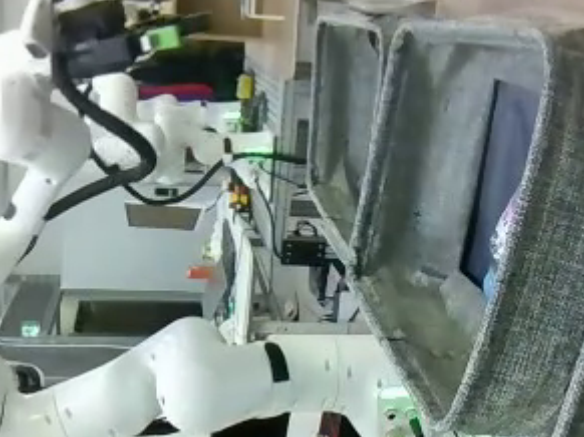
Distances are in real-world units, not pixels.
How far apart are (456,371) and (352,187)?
499 millimetres

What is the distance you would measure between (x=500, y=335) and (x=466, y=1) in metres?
0.39

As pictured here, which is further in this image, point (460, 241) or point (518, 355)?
point (460, 241)

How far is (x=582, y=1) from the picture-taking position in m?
0.45

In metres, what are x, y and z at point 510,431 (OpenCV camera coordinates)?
(0.126, 0.116, 0.385)

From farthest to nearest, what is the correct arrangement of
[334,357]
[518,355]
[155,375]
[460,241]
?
[334,357] → [155,375] → [460,241] → [518,355]

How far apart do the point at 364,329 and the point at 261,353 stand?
0.520ft

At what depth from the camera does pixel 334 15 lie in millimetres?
812

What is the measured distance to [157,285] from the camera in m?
4.92

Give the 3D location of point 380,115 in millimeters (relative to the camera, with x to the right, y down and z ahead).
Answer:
(75, -88, 609)

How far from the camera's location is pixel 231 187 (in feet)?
9.06

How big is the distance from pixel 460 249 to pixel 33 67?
1.807 ft

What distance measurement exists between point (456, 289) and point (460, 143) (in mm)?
123

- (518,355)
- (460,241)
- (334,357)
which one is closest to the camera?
(518,355)

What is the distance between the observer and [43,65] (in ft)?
2.74

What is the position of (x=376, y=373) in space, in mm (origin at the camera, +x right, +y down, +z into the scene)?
(119, 211, 979)

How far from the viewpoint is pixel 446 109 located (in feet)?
2.00

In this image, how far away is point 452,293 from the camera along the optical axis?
23.50 inches

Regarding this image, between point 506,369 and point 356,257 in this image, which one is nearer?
point 506,369

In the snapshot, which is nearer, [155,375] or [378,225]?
[378,225]

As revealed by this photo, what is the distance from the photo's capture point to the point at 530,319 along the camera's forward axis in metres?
0.35

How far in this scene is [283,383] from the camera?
973 millimetres

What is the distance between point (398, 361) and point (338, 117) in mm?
542
